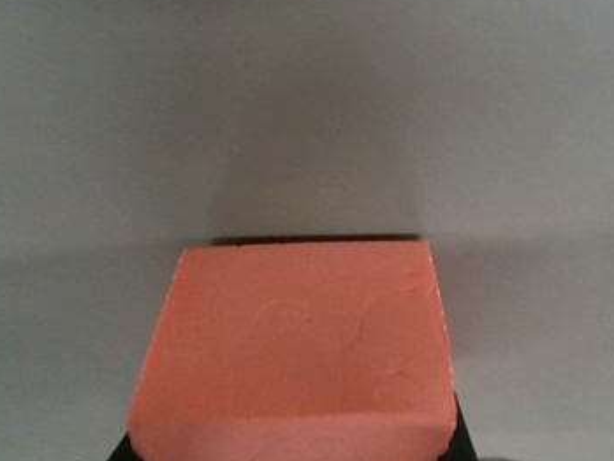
farther-by the spot at (472,405) vs the spot at (581,90) - 4.7 centimetres
the spot at (310,349) / the spot at (444,204) distance - 5.3 centimetres
range to the spot at (354,176) - 16.6 centimetres
depth to the spot at (444,204) - 16.8 centimetres
point-to-point distance the spot at (354,176)–the spot at (472,405) - 8.0 centimetres
d(the spot at (433,20), the spot at (146,298)) - 10.4 centimetres
depth at the spot at (433,20) - 14.6 centimetres
the spot at (310,349) depth estimate - 13.9 centimetres
